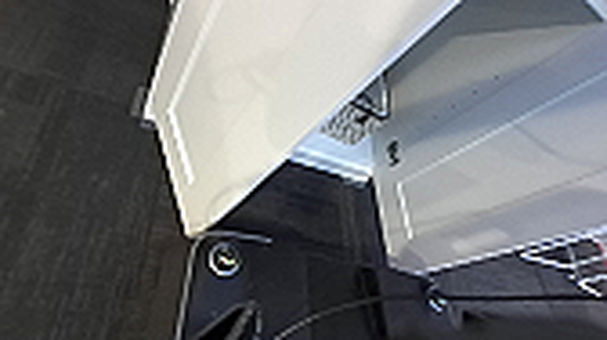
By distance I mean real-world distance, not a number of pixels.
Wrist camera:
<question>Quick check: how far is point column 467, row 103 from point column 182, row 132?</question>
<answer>0.780m.</answer>
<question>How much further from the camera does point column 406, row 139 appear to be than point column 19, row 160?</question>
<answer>0.390m.</answer>
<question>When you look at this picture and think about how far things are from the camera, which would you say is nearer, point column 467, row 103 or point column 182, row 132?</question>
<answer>Point column 182, row 132.</answer>
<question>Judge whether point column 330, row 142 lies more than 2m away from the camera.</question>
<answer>No.</answer>
